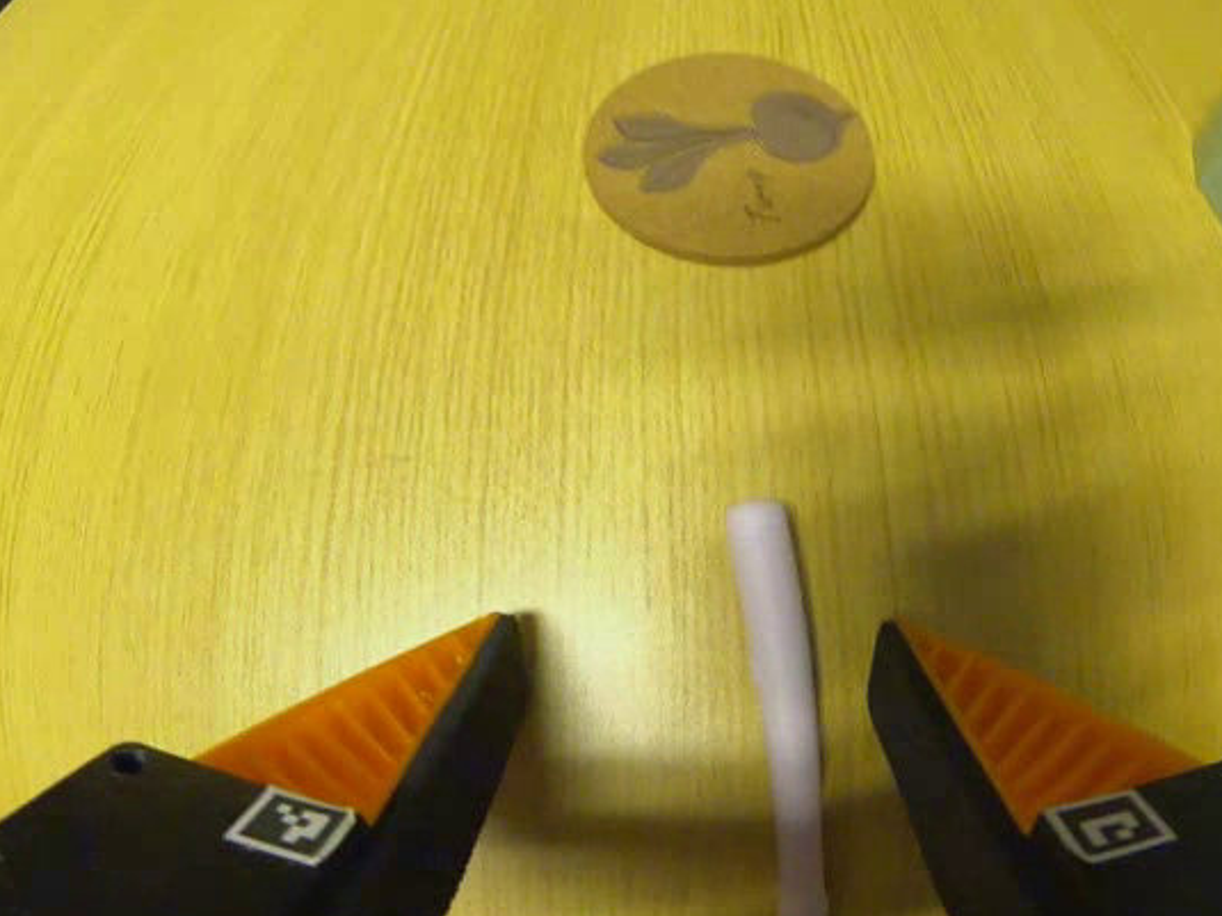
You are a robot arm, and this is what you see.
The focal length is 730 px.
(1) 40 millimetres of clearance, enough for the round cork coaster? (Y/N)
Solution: N.
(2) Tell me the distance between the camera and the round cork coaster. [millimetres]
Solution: 199 millimetres.
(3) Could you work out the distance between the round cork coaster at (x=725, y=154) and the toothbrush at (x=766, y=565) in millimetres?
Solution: 126 millimetres.
